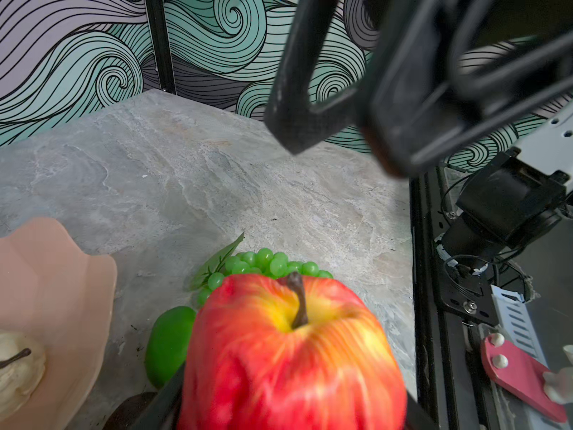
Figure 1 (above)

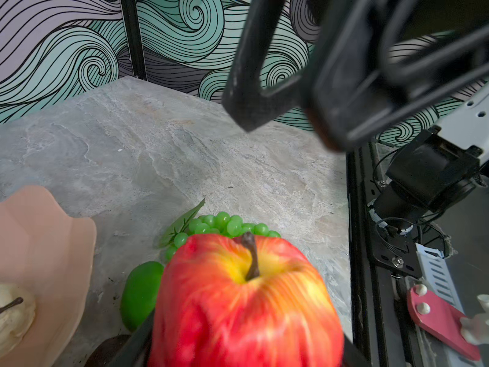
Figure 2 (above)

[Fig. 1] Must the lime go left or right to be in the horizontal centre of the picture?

Right.

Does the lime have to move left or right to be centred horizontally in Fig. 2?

Right.

